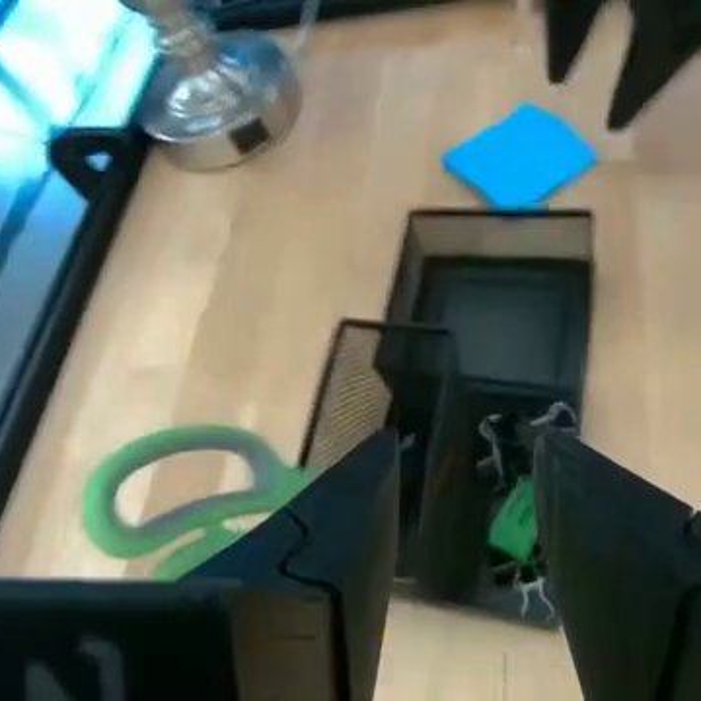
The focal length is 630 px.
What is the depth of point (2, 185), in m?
2.091
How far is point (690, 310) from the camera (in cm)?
34.9
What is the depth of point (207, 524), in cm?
20.0
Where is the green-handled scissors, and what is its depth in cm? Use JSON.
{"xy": [127, 538], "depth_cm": 17.8}
